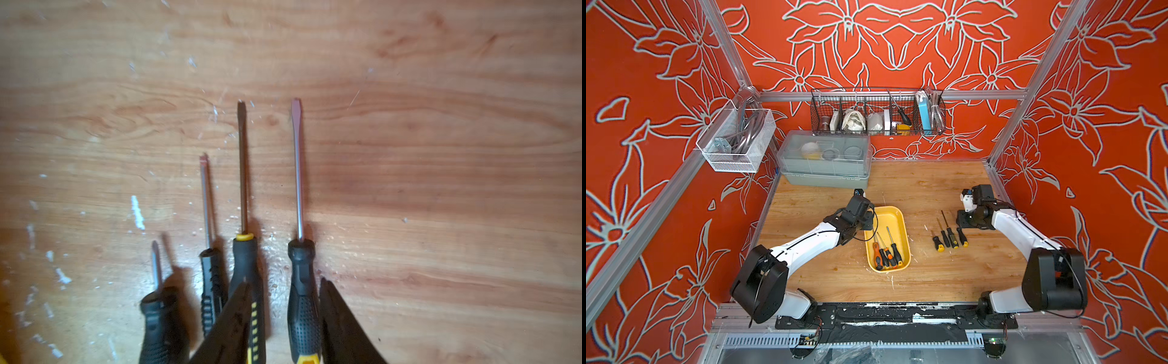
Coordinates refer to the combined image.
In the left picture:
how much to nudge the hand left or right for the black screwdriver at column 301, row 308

right 11 millimeters

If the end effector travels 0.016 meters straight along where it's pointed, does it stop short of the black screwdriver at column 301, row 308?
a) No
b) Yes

b)

